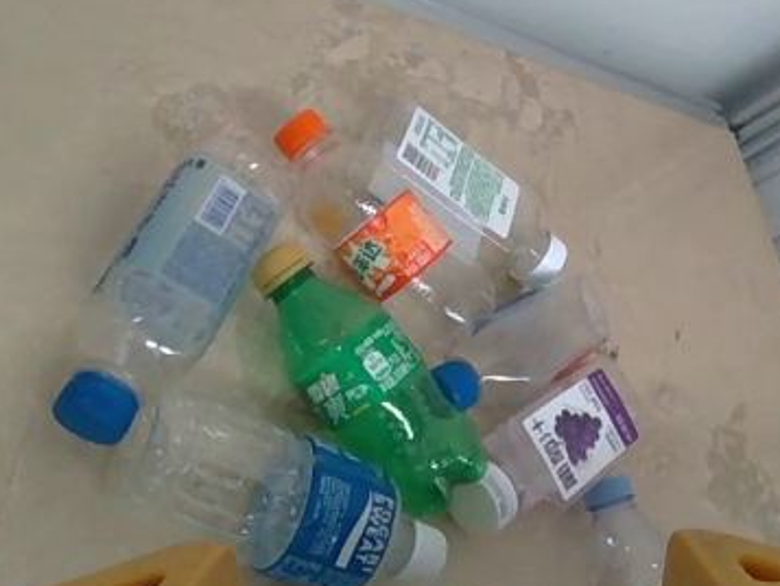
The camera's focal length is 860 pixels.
Prompt: Placing ten identical items end to end, which would make the longer row: ten of the green bottle at (350,359) or the white cap at (481,506)?
A: the white cap
B: the green bottle
Response: B

Prompt: Cutting a strip off one side of this photo to lose the white cap at (481,506) but keep the gold cap at (287,256), which side should I cut, right or left?
A: right
B: left
Response: A

Prompt: If the photo were read like a map with north at the top, which of the gold cap at (287,256) or the green bottle at (350,359) would be further north?
A: the gold cap
B: the green bottle
Response: A

Prompt: Which way, right or left, would the white cap at (481,506) travel in the picture if someone kicked it straight at the green bottle at (350,359)?
A: right
B: left
Response: B

Prompt: Is it false that the white cap at (481,506) is smaller than the green bottle at (350,359) in real life?
A: yes
B: no
Response: B

Prompt: With pixel rows counted downward from the top edge, which has the smaller row number, the green bottle at (350,359) or the white cap at (481,506)?
A: the green bottle
B: the white cap
Response: A

